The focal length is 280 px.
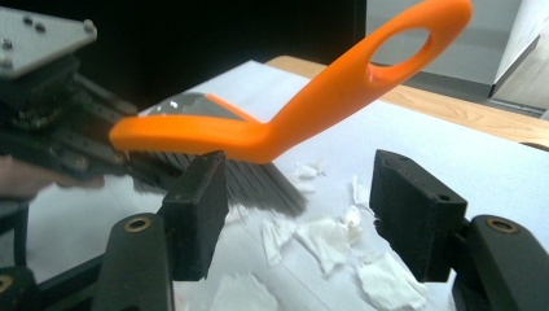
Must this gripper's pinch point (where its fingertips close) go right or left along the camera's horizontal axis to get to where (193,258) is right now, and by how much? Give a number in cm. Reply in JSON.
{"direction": "left", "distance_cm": 3.0}

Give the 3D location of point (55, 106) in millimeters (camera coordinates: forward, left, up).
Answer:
(189, 148, 33)

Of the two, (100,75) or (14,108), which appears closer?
(14,108)

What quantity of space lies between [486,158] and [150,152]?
350 millimetres

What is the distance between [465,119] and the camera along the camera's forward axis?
1.329ft

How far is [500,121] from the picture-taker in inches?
15.40

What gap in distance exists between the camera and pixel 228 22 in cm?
100.1

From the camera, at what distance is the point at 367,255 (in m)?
0.25

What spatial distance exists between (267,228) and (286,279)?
0.06 meters

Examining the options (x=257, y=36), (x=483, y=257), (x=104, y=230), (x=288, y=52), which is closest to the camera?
(x=483, y=257)

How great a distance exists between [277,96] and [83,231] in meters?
0.35

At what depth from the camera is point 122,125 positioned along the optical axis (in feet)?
0.64

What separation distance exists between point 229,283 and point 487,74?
6.018 feet

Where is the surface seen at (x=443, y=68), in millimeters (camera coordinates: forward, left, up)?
(1631, -989, 508)

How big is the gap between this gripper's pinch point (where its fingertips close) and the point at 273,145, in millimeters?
55

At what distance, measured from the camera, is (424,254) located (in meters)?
0.08

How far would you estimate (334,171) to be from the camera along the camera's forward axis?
34.2 cm

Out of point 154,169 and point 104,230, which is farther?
point 104,230

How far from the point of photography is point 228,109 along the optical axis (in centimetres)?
49.7

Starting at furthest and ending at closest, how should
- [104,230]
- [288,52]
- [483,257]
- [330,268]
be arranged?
[288,52] > [104,230] > [330,268] > [483,257]

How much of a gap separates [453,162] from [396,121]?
0.331ft

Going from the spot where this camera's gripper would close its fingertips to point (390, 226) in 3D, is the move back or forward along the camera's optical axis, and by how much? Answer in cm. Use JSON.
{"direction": "back", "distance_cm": 2.1}

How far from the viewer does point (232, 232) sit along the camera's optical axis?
0.30m

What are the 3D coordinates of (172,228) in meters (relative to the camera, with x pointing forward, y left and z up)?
(0.071, 0.026, -0.019)

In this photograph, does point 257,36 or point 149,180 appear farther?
point 257,36

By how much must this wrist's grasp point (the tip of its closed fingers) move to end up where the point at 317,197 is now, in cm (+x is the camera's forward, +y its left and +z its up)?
(20.2, -4.0, -4.1)

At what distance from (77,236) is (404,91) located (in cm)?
52.3
